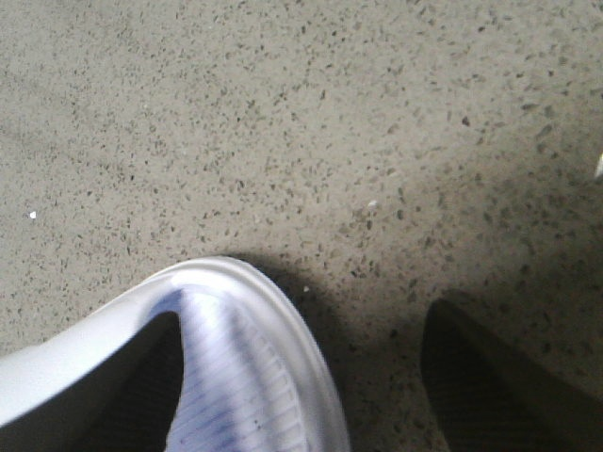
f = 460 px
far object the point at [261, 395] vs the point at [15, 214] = point at [15, 214]
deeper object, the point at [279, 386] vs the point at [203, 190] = point at [203, 190]
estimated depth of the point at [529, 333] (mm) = 117
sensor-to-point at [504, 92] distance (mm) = 134
